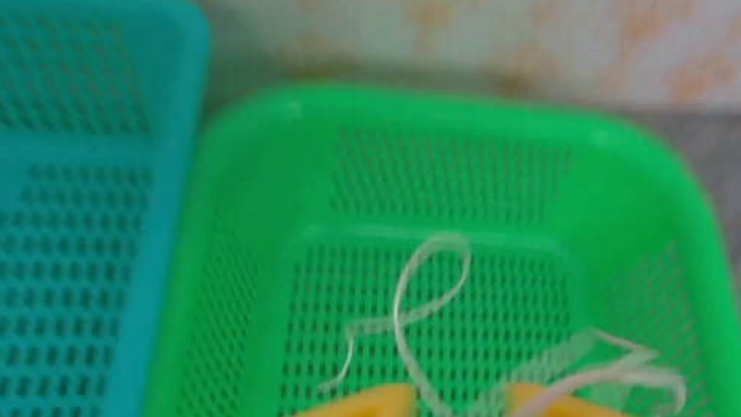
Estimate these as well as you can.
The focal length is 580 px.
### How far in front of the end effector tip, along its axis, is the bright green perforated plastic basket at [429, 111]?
Close to 22.2 cm.

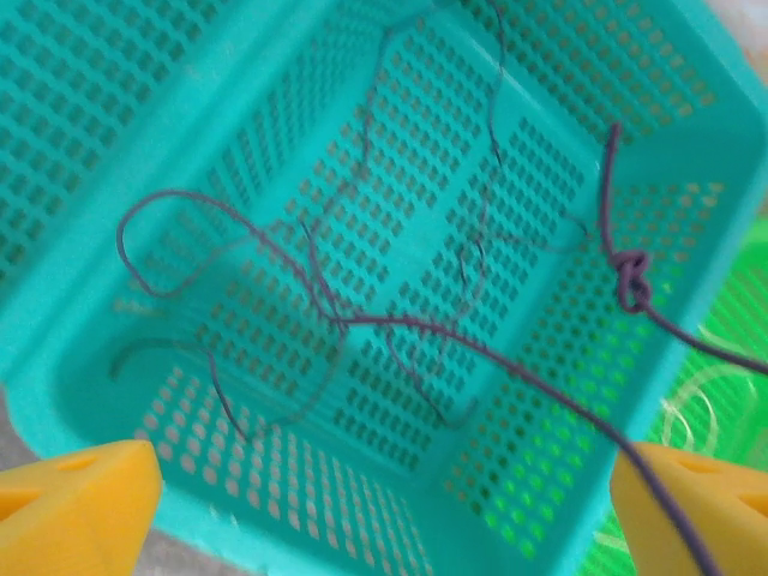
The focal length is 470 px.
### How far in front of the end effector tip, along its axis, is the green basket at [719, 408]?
Close to 26.4 cm.

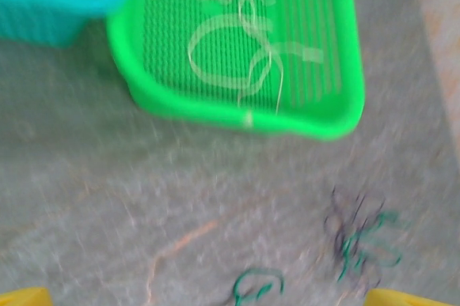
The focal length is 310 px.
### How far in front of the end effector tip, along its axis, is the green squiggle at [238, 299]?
Close to 17.6 cm.

